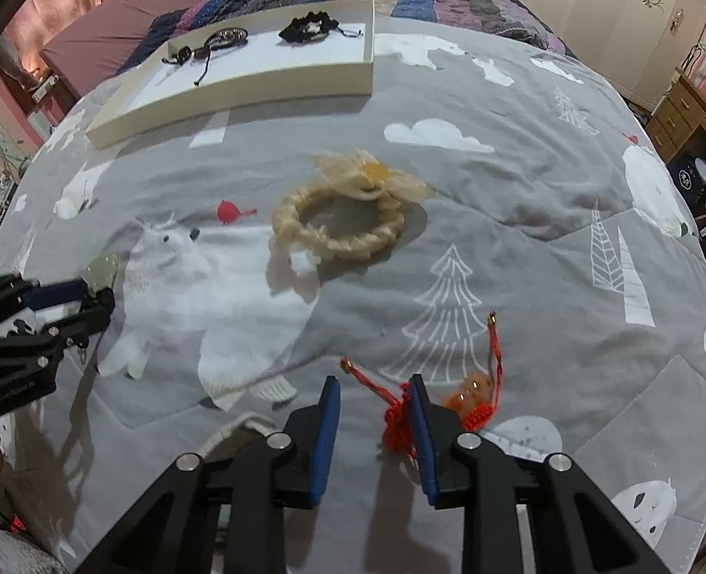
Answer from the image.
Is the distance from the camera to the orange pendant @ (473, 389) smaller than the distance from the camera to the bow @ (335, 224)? yes
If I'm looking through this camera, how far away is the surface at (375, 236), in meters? 0.163 meters
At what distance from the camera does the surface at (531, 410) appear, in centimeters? 13.1 centimeters
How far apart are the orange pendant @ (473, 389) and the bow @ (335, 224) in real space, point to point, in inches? 4.7 inches
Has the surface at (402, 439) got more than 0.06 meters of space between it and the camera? yes
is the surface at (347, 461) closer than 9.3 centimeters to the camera no
